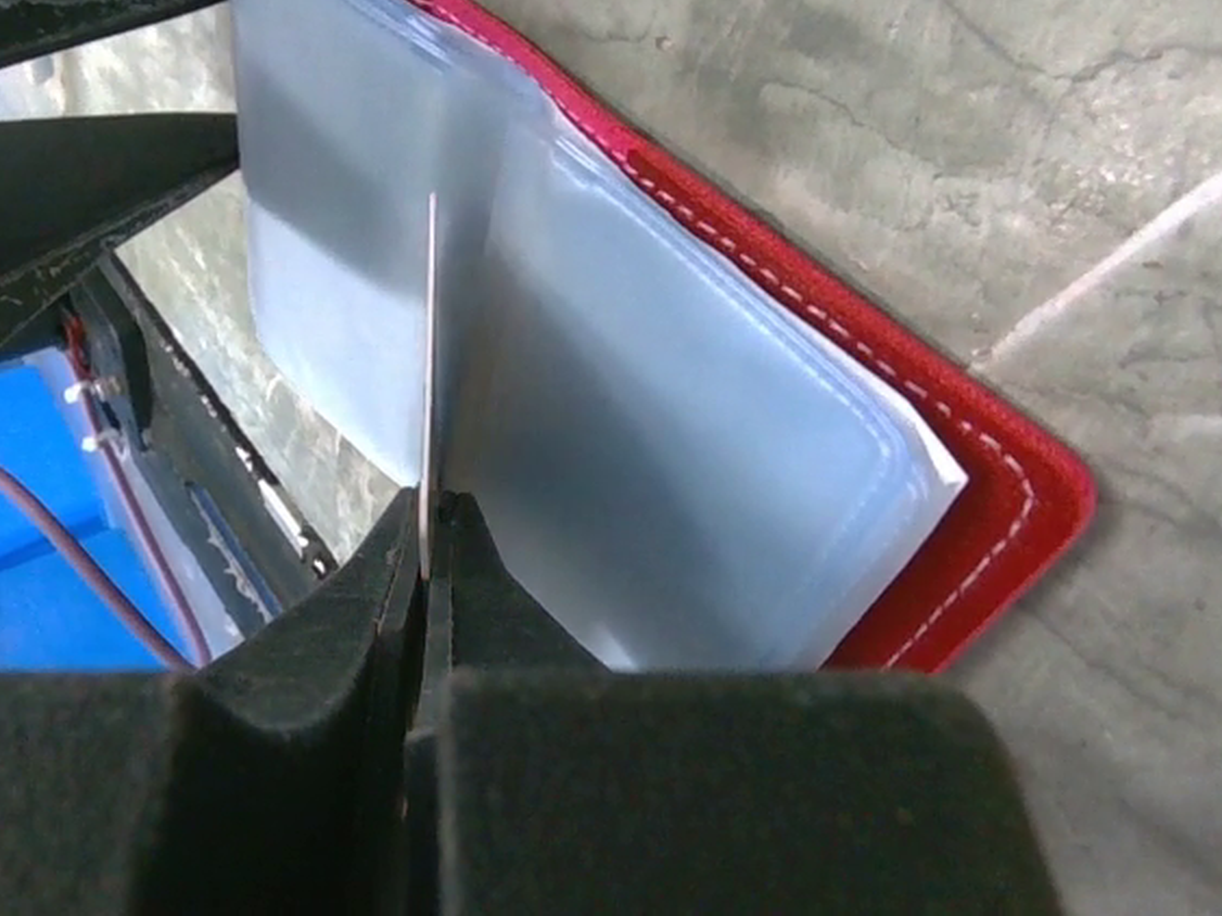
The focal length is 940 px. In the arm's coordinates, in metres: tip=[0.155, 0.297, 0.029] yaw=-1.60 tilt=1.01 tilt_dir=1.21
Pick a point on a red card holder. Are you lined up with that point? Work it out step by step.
Red card holder: at (1021, 513)
Where the gripper would land if it went straight down: (499, 482)
Gap right in the picture ≈ 0.072 m
Gap up in the picture ≈ 0.042 m (as if seen from straight overhead; perspective puts the point's pixel below the landing spot)
Picture right, in the arm's axes = (cos(yaw), sin(yaw)) = (cos(-1.60), sin(-1.60)) = (-0.029, -1.000)
Picture up, in the arm's axes = (-sin(yaw), cos(yaw)) = (1.000, -0.029)
Move = gap right × picture right + gap up × picture up = 0.072 × (-0.029, -1.000) + 0.042 × (1.000, -0.029) = (0.040, -0.073) m
Goal = tip + move = (0.155, 0.297) + (0.040, -0.073) = (0.195, 0.224) m
Distance to move = √(0.040² + (-0.073)²) = 0.083 m
Lined up (within 0.02 m)? 0.083 ≥ 0.02, so no
